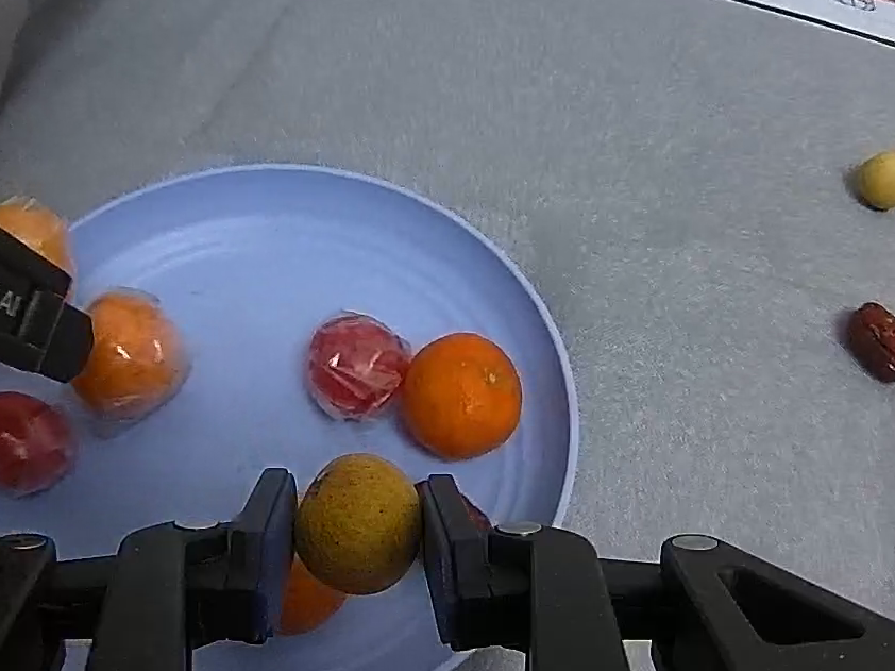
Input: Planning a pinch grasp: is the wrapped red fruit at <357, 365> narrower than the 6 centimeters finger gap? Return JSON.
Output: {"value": true}
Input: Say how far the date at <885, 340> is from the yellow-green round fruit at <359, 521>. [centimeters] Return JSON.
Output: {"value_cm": 22.5}
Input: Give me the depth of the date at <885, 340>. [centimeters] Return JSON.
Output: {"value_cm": 24.7}
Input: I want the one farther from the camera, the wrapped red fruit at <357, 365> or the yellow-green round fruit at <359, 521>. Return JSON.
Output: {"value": "wrapped red fruit"}
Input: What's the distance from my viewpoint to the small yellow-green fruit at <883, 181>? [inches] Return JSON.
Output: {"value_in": 11.5}
